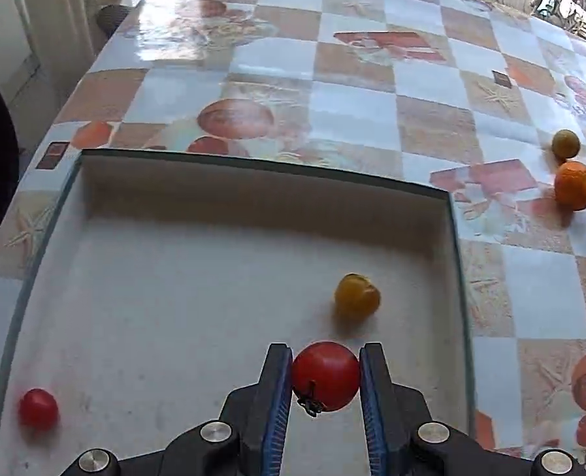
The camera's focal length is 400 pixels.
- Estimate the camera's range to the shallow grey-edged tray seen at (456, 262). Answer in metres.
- 0.187 m
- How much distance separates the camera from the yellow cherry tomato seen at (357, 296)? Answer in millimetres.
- 187 mm
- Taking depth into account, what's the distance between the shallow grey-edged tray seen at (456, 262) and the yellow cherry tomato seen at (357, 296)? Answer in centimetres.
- 5.2 cm
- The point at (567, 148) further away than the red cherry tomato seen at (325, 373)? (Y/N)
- Y
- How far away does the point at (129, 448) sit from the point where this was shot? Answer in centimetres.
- 15.8 cm
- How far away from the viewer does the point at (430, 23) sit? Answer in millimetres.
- 371 mm
